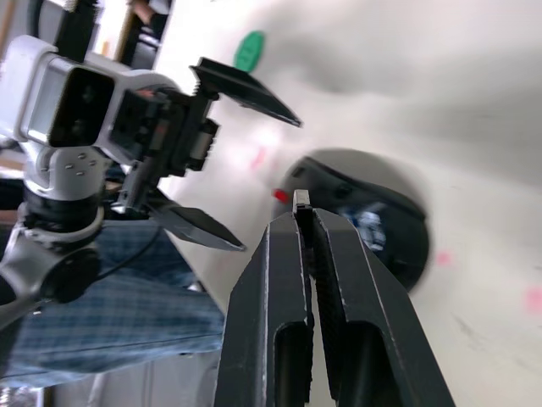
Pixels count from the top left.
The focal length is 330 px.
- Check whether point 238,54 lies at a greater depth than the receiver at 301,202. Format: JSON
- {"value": true}
